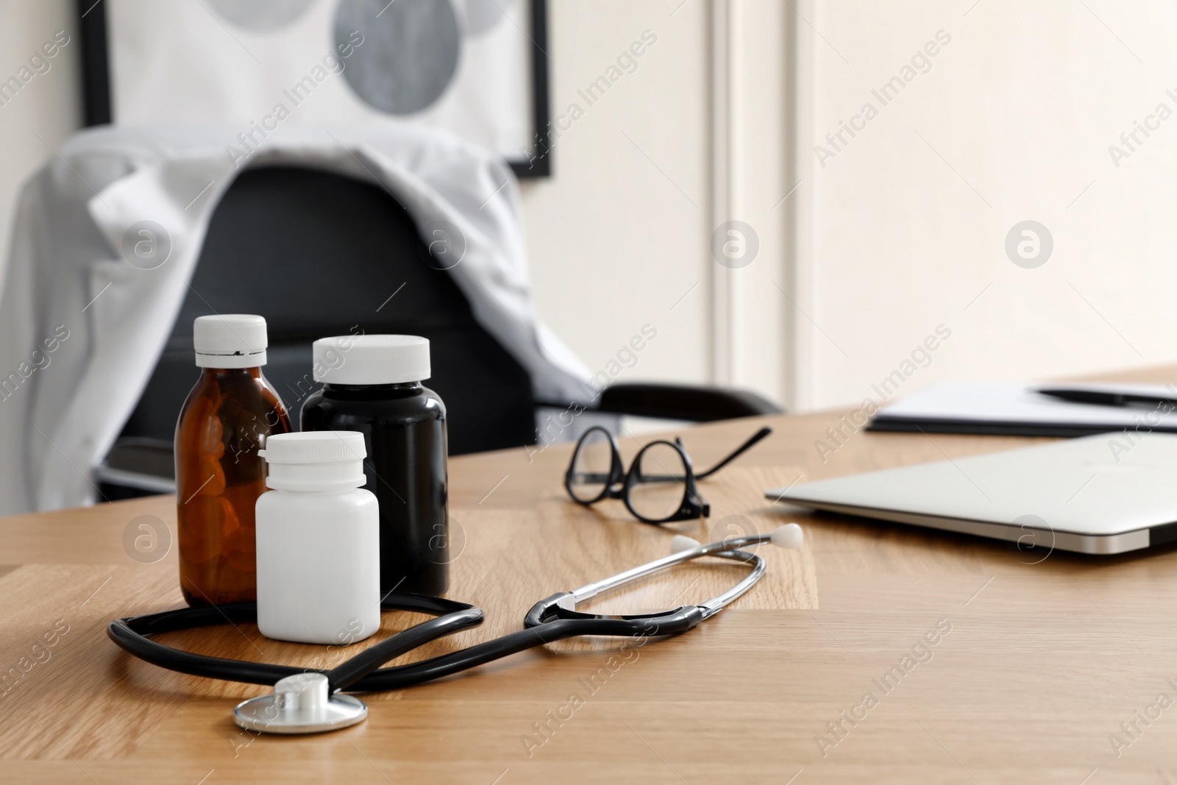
Who's closer to the camera, the stethoscope chest piece or the white bottle cap located at (371,359)?

stethoscope chest piece

Between point (1040,428) and the white plastic pill bottle located at (318,541), which is further from where the shot was taken?

point (1040,428)

How much distance separates the camera from point (349,513) in metres? No need to be exact. Number only.

0.79

Tell me the distance from the viewpoint to the amber glass bottle located at (225,460). [metres] No need to be exact. Number only.

0.85

What's the camera depth reading for the eyeglasses in metres? No need to be exact. Number only.

1.27

If you measured straight from the stethoscope chest piece located at (300,708) to point (340,635) with a ruler, what would you get in metres? No need to be exact. Number only.

0.09

Tell me how far it is between the amber glass bottle located at (225,460) and the white plastic pill bottle located at (318,541). [metres] No need to be exact. Number only.

0.09

Find the distance between point (340,635) and the camera. [metres] No need to be exact. Number only.

0.80

